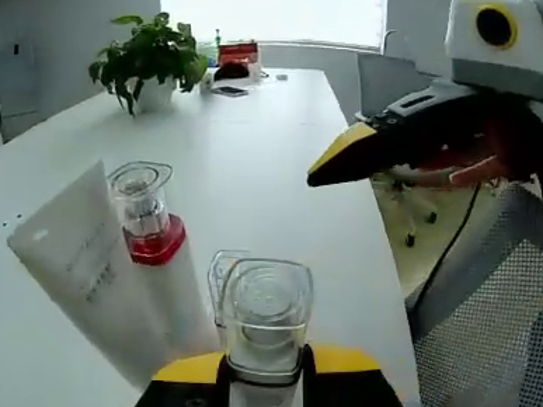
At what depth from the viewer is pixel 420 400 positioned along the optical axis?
0.185 meters

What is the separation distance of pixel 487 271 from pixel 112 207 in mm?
294

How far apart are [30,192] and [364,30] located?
2.426 m

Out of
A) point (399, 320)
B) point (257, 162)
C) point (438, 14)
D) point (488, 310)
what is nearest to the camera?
point (488, 310)

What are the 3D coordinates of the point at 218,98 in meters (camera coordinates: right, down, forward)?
(-0.189, -0.378, 1.013)

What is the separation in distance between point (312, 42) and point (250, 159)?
200.7cm

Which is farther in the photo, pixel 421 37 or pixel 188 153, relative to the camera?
pixel 421 37

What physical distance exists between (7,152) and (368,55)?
1768 mm

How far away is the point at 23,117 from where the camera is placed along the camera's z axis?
2406 millimetres

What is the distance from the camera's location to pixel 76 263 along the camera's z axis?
0.101m

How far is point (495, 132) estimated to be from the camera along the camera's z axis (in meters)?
0.153

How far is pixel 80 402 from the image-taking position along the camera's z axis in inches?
6.74

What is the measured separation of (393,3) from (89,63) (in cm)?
268.2

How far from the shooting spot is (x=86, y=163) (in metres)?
0.560

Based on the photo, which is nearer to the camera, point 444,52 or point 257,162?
point 257,162

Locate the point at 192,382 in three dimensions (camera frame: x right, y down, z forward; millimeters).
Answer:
(-25, 58, 81)

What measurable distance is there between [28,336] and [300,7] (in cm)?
249.1

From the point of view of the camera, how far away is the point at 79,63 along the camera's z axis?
2157 mm

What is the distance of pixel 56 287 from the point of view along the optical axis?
9.2 cm

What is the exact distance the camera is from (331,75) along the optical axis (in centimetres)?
223.0

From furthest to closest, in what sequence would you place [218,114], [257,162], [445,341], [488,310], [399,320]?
1. [218,114]
2. [257,162]
3. [399,320]
4. [445,341]
5. [488,310]

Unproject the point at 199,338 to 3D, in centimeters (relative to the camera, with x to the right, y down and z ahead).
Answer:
(-5.9, 11.2, 22.4)

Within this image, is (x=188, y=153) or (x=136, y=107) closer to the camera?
(x=188, y=153)
